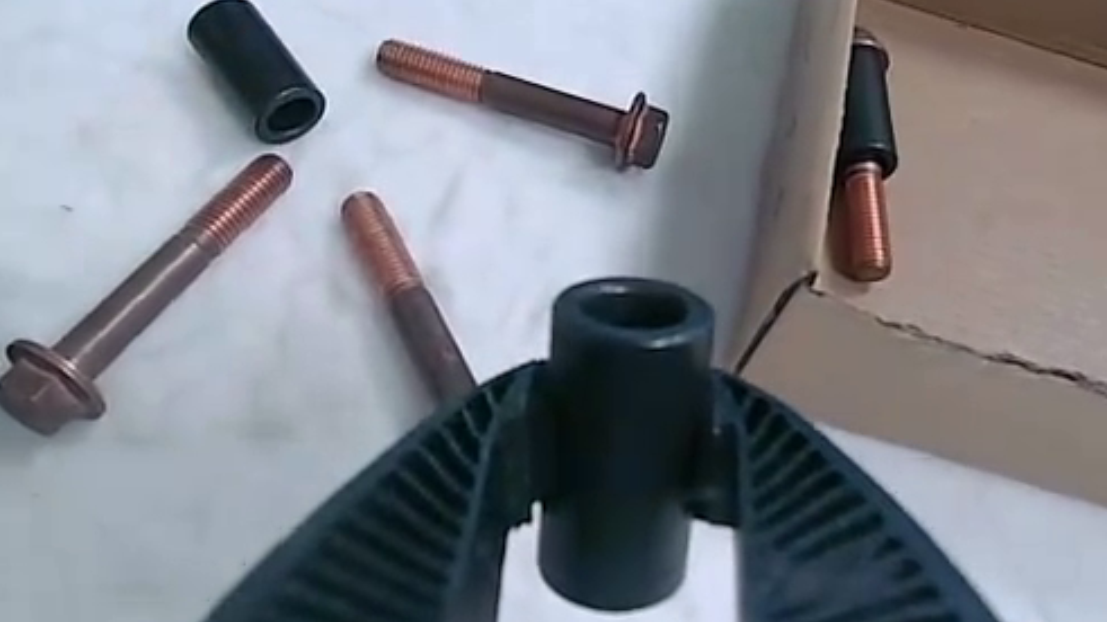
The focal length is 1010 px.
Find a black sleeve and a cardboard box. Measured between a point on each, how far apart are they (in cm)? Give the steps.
Black sleeve: pixel (627, 456), depth ≈ 12.3 cm
Cardboard box: pixel (1002, 402), depth ≈ 20.6 cm
Gap in the image plane ≈ 7.3 cm
Depth gap = 20.6 − 12.3 = 8.3 cm
Straight-line distance = √(gap in the image plane² + depth gap²) = √(7.3² + 8.3²) = 11.1 cm
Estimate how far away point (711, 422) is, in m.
0.128
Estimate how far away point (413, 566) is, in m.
0.095
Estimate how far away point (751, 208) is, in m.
0.262
